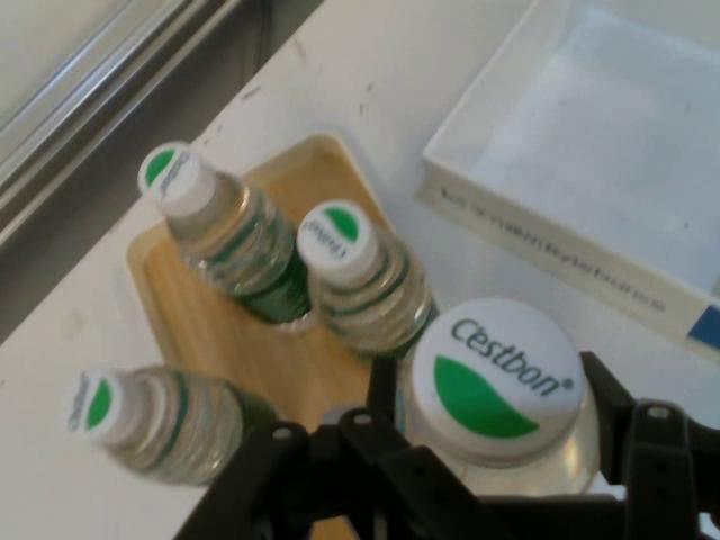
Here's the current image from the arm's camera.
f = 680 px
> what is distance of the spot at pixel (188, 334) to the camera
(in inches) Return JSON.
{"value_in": 19.3}
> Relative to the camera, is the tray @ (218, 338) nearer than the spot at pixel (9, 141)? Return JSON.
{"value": true}
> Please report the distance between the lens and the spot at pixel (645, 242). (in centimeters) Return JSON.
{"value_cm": 43.4}
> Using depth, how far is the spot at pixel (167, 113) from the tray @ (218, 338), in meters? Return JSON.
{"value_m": 0.341}
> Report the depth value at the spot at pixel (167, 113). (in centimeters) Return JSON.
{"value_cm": 72.6}
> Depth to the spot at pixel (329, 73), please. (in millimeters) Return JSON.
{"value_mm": 545}
